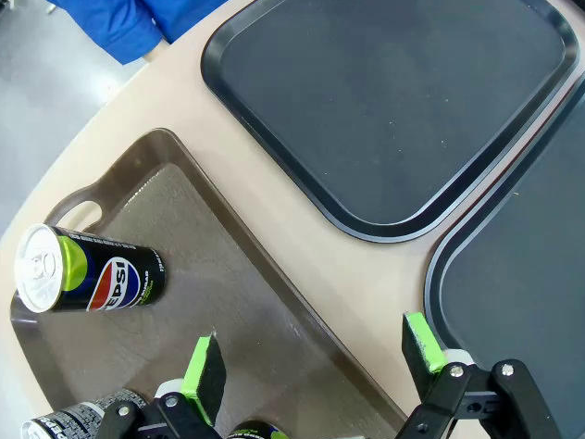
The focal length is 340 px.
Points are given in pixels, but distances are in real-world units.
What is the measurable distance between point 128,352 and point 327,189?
0.722ft

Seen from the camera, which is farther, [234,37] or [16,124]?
[16,124]

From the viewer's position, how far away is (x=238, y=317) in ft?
0.798

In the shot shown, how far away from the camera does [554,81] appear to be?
0.226m

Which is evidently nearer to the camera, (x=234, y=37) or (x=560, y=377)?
(x=560, y=377)

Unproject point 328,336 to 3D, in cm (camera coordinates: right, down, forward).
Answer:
(2.4, 7.9, 21.6)

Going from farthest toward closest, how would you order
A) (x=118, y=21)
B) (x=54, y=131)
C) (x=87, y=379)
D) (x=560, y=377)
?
(x=54, y=131), (x=118, y=21), (x=87, y=379), (x=560, y=377)

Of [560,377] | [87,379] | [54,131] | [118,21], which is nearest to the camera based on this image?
[560,377]

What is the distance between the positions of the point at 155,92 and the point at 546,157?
14.26 inches

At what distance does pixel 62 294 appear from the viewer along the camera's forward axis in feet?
0.478

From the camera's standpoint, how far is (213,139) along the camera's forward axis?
0.273m

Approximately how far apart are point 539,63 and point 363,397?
1.095 ft

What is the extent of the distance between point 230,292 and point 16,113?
70.65 inches

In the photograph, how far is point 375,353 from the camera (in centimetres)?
22.6

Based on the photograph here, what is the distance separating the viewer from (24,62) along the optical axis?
4.262 ft

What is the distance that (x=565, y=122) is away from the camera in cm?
22.0

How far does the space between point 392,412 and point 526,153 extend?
227 mm

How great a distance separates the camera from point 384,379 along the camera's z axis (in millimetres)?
221

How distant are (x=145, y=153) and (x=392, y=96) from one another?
0.212m

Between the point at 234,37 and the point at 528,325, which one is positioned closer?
the point at 528,325

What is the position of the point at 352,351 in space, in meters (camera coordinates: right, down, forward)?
(0.043, 0.096, 0.229)

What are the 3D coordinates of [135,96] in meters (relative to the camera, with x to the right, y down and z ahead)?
(-0.159, -0.125, 0.299)

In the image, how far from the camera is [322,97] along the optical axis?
0.853 feet
